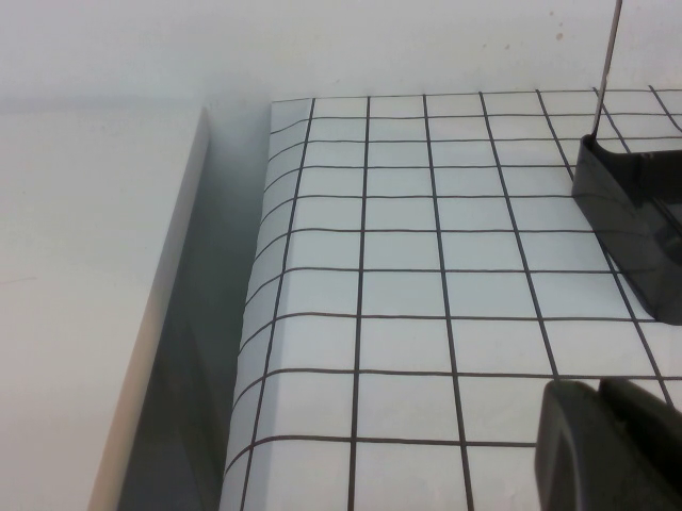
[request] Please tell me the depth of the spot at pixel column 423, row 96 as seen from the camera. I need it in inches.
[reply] 21.1 inches.
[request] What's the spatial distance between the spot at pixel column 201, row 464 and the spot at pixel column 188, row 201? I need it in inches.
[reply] 14.3 inches.
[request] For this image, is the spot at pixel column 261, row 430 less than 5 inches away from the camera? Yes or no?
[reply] No.
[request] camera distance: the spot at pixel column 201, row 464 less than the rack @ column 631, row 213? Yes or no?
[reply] No.
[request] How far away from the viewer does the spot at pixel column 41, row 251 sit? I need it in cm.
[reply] 40.6 centimeters.
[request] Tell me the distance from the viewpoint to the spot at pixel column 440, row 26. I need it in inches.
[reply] 19.9 inches.
